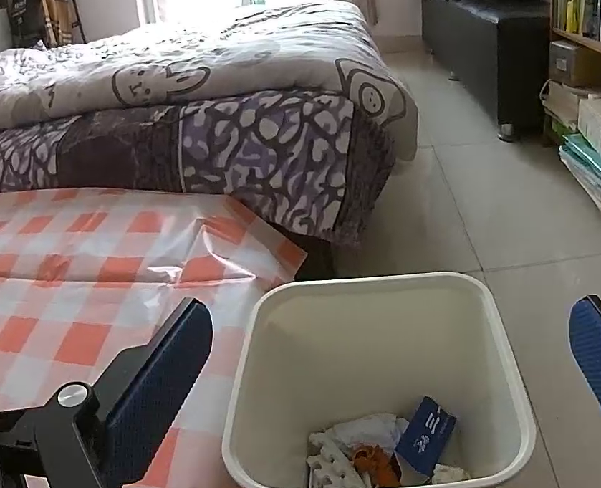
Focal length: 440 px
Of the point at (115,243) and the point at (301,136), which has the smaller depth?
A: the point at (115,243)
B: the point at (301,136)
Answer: A: the point at (115,243)
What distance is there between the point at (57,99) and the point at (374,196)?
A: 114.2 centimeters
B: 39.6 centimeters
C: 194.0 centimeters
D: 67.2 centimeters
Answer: D: 67.2 centimeters
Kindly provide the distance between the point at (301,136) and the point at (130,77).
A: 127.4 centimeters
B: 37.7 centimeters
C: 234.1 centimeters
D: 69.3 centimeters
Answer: B: 37.7 centimeters
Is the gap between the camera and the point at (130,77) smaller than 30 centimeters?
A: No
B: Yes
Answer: A: No
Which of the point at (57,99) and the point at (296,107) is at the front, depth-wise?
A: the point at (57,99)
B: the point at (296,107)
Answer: B: the point at (296,107)
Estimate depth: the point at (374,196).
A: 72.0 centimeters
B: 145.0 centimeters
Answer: A: 72.0 centimeters
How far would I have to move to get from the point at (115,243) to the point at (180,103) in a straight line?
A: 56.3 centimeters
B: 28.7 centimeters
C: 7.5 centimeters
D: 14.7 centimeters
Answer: B: 28.7 centimeters
